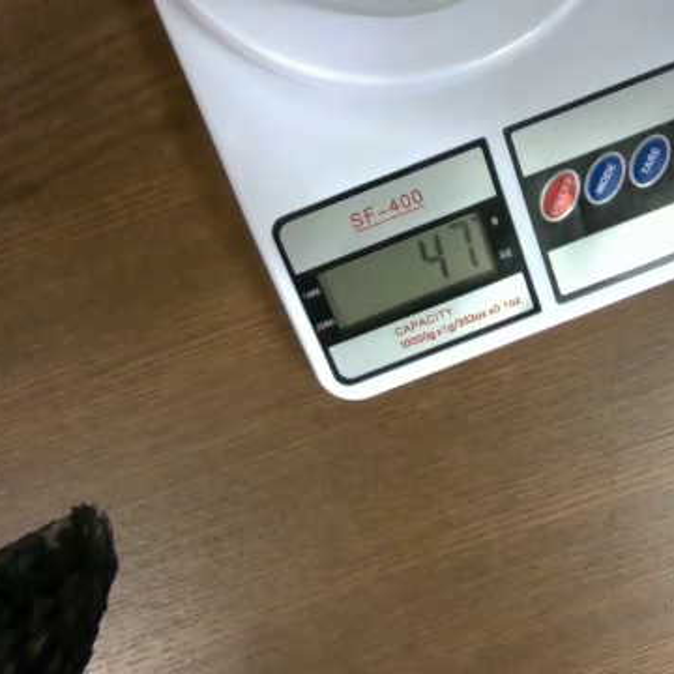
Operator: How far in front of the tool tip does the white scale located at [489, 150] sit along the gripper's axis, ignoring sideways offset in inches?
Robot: 4.5 inches.
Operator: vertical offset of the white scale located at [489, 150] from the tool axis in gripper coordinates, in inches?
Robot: 1.7 inches up.
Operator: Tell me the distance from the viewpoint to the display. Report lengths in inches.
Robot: 7.3 inches.
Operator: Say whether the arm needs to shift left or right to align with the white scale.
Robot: Right.
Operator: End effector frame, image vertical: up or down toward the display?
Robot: Up.
